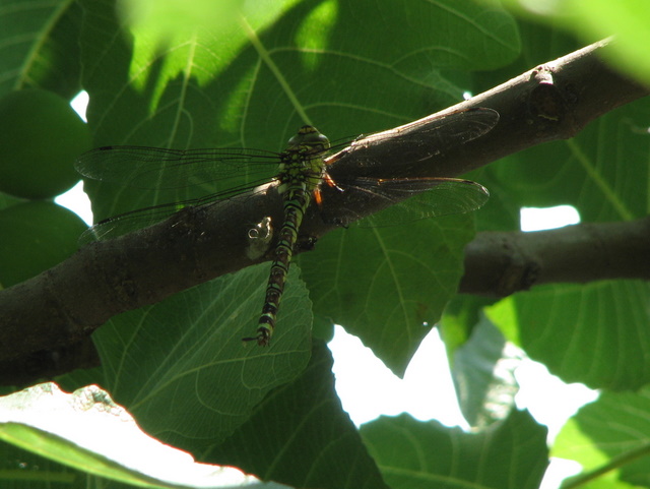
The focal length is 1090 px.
[INFO] est. distance the shaded leaf located at (203, 358) to point (589, 259) (millimeters): 132
[INFO] closest to lens, point (589, 259) or point (267, 228): point (267, 228)
[INFO] farther target (the shaded leaf located at (203, 358), point (338, 259)): point (338, 259)
